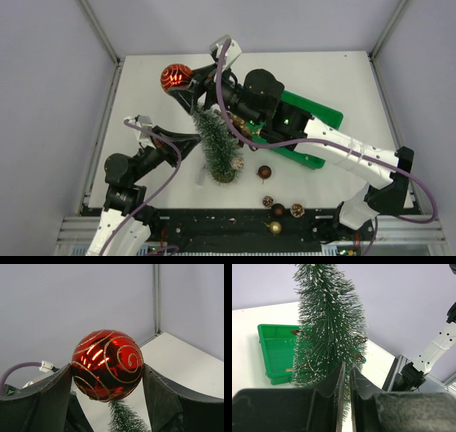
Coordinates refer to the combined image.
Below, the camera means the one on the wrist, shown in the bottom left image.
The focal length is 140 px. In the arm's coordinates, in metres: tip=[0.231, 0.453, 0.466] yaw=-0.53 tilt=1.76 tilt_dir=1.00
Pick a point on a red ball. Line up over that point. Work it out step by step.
Red ball: at (107, 365)
Where the gripper would land: (108, 367)
Gap right in the image ≈ 0.005 m
Gap up in the image ≈ -0.023 m
Image right, in the arm's axes = (cos(yaw), sin(yaw)) = (cos(-0.53), sin(-0.53)) = (0.863, -0.506)
Image up, in the arm's axes = (-sin(yaw), cos(yaw)) = (0.506, 0.863)
Move = gap right · image right + gap up · image up = 0.005 · (0.863, -0.506) + (-0.023) · (0.506, 0.863) = (-0.007, -0.022) m
Target = tip + move = (0.231, 0.453) + (-0.007, -0.022) = (0.224, 0.431) m
Length of the move = √((-0.007)² + (-0.022)²) = 0.023 m
Lined up already (within 0.02 m)? 0.023 ≥ 0.02, so no
